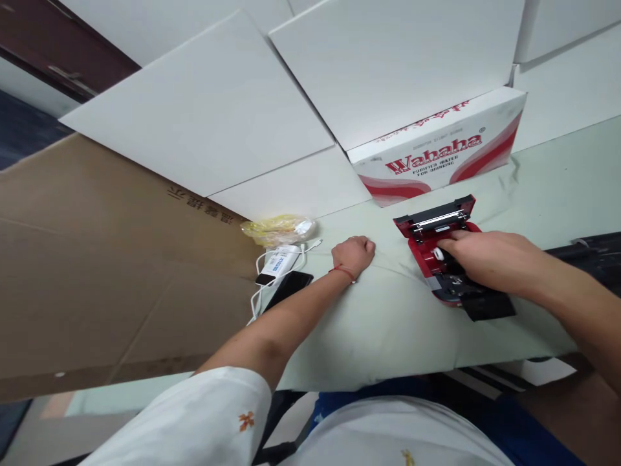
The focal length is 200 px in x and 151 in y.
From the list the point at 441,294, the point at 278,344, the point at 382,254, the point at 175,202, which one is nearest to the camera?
the point at 441,294

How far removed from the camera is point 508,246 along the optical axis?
16.2 cm

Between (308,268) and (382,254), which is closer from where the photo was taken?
(382,254)

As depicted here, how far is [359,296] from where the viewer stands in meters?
0.404

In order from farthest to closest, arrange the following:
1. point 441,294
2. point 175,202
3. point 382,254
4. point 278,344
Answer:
1. point 175,202
2. point 382,254
3. point 278,344
4. point 441,294

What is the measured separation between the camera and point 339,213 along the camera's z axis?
0.590m

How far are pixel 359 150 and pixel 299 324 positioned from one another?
0.426 metres

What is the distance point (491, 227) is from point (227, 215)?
62.5 centimetres

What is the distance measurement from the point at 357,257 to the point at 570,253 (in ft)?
1.177

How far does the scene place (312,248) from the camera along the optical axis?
0.567m

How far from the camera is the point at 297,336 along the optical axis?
297mm

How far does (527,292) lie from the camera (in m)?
0.139

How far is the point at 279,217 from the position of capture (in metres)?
0.602

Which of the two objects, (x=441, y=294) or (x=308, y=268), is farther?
(x=308, y=268)

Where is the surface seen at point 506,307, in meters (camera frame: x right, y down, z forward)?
(0.241, 0.125, 0.201)

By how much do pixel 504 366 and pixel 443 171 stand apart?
0.853 meters

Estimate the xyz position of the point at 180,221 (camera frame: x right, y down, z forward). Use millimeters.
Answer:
(-254, -30, 502)

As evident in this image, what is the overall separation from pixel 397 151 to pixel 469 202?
0.204 m

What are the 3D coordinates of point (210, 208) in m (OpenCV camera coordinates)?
(-0.231, -0.079, 0.578)

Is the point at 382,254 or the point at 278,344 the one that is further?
the point at 382,254

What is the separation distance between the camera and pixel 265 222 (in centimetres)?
61.6

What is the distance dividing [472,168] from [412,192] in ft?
0.508

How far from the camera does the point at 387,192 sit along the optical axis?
468 mm
